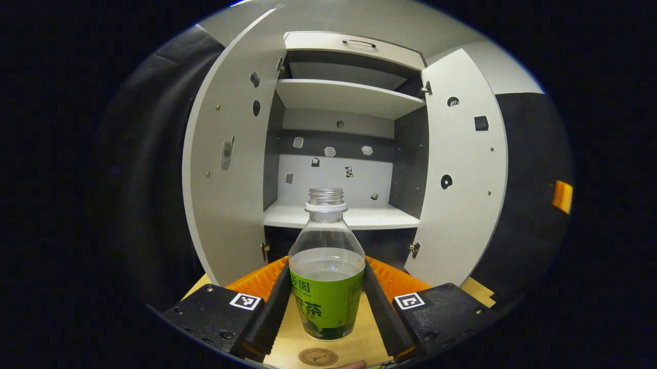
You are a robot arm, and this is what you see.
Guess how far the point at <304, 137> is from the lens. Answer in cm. It's 61.7 centimetres away.
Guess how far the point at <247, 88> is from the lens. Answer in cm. It's 20.7 centimetres away.
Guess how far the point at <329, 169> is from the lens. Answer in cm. It's 65.1 centimetres away.
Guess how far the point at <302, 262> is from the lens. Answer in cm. It's 10.6 centimetres away.
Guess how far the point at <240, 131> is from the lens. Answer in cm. It's 23.2 centimetres away.
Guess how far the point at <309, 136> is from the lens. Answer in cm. It's 62.0 centimetres away.
